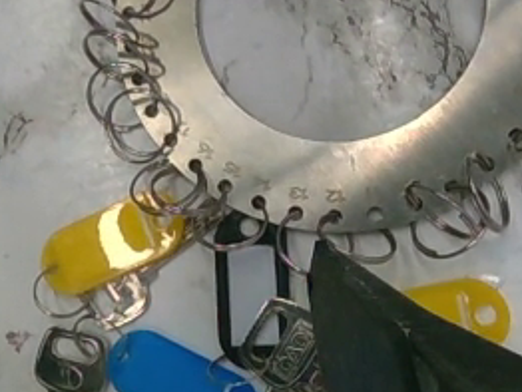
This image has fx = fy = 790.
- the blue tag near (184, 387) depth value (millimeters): 235
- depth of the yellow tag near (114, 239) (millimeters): 246
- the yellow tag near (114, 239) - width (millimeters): 22
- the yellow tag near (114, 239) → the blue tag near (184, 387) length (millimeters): 50
